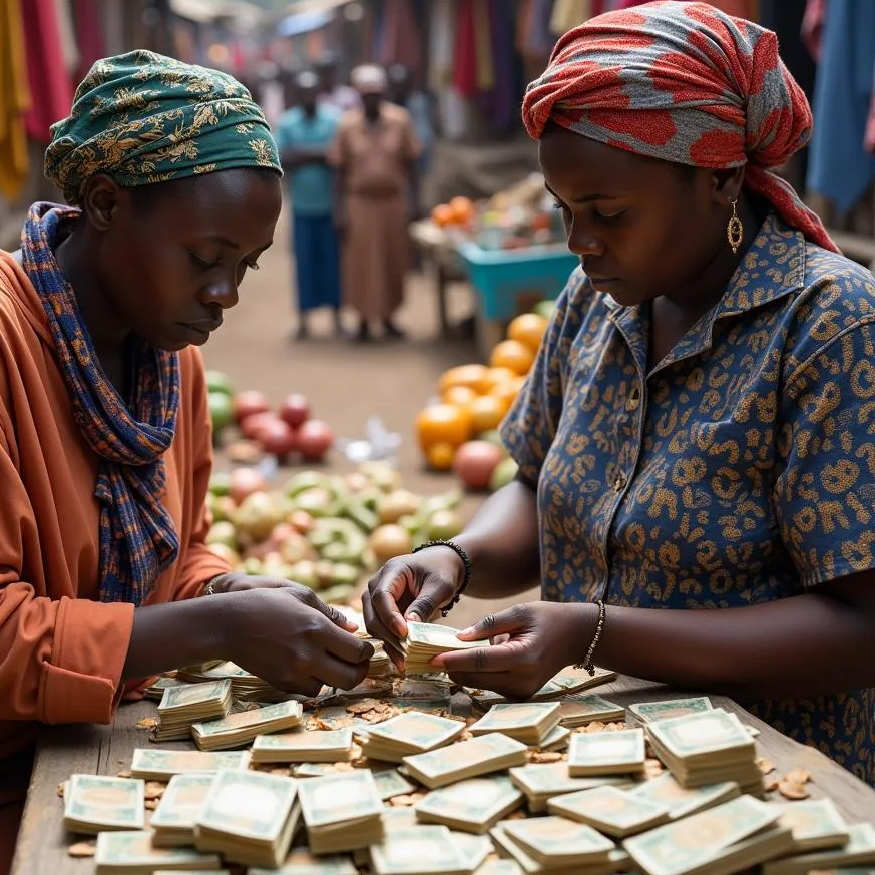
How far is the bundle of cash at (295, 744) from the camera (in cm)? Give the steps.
Opposite edges: (250, 748), (352, 744)
Real size ≈ 15.0 cm
Apparent size = √((352 - 250)² + (748 - 744)²) = 102 px
Focal length ≈ 1270 px
Distance from the camera = focal length × real size / apparent size = 1270 × 15.0 / 102 = 186.8 cm
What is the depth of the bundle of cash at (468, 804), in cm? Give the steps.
Opposite edges: (417, 818), (522, 797)
Real size ≈ 14.4 cm
Apparent size = √((522 - 417)² + (818 - 797)²) = 107 px
Distance from the camera = focal length × real size / apparent size = 1270 × 14.4 / 107 = 170.9 cm
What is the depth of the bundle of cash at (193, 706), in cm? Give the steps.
Opposite edges: (157, 707), (231, 707)
Real size ≈ 11.7 cm
Apparent size = 231 - 157 = 74 px
Distance from the camera = focal length × real size / apparent size = 1270 × 11.7 / 74 = 200.8 cm
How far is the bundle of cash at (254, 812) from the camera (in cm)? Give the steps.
Opposite edges: (196, 819), (298, 818)
Real size ≈ 13.0 cm
Apparent size = √((298 - 196)² + (819 - 818)²) = 102 px
Distance from the camera = focal length × real size / apparent size = 1270 × 13.0 / 102 = 161.9 cm
